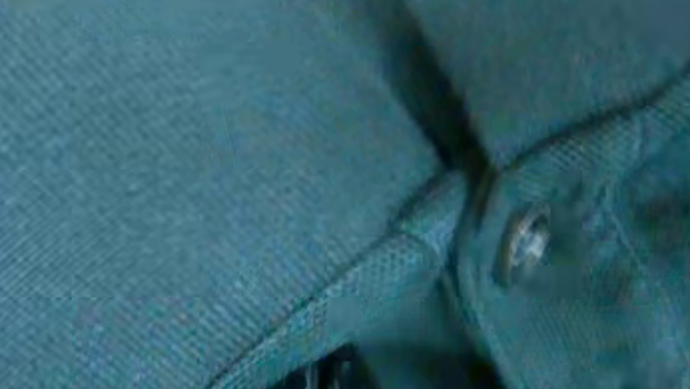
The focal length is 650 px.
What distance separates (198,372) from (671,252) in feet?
0.27

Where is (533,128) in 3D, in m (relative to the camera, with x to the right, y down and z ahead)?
(0.028, -0.010, 0.098)

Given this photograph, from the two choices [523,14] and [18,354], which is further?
[523,14]

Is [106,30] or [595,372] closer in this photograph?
[106,30]

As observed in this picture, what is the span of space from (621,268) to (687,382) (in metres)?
0.02

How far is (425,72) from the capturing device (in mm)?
99

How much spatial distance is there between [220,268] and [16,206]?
25 millimetres

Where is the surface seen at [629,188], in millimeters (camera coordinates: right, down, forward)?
(47, -1, 109)

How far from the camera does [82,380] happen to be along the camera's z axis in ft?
0.25

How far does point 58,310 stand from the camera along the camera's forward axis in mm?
77

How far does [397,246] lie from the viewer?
8.8 cm

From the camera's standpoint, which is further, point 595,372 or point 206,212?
point 595,372

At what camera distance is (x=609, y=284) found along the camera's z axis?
0.11 m

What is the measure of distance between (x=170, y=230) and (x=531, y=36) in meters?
0.06

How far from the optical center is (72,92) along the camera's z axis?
0.257ft

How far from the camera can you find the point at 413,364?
0.10m

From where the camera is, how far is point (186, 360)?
7.8cm
